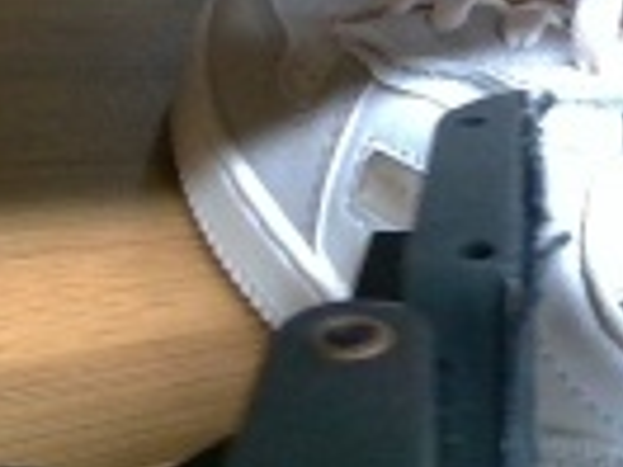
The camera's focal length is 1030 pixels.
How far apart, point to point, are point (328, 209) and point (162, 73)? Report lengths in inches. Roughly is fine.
They're about 3 inches apart.
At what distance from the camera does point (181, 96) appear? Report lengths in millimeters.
That's 194 millimeters.
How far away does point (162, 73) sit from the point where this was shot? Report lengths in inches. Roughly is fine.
9 inches, roughly.
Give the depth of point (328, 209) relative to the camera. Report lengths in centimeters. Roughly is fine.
It's roughly 16 centimeters from the lens.
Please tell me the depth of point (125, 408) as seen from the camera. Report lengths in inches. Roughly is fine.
Close to 7 inches.
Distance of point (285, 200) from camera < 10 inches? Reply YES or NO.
YES
